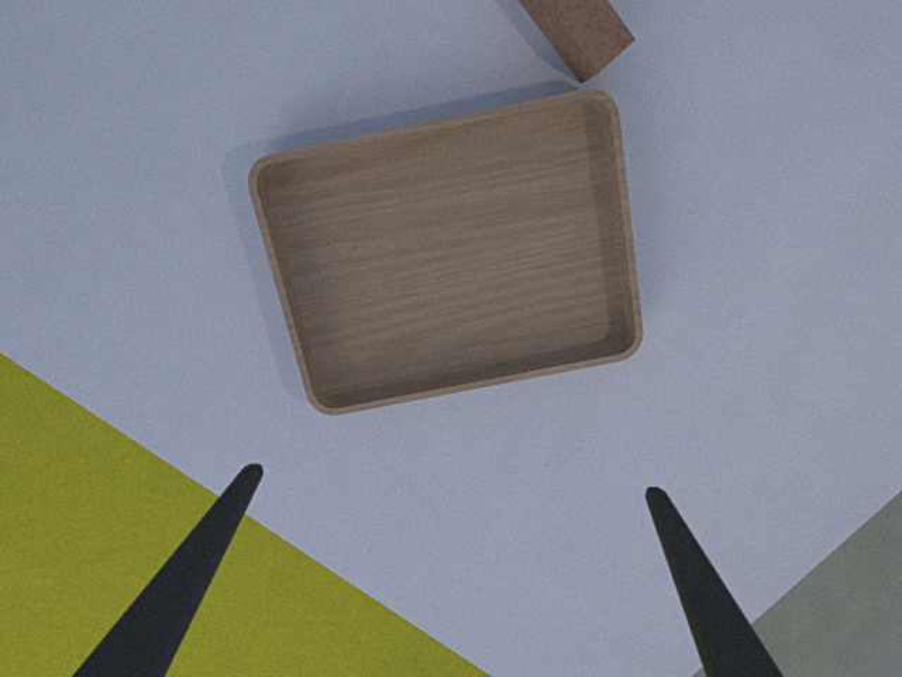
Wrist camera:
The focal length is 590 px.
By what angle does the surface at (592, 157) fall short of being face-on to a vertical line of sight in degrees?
0
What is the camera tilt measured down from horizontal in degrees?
74
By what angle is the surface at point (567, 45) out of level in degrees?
90
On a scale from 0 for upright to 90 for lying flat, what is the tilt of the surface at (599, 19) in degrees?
90
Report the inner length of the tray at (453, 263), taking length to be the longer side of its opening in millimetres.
233
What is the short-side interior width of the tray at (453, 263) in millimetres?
173
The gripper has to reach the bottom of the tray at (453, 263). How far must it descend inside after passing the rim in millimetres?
23
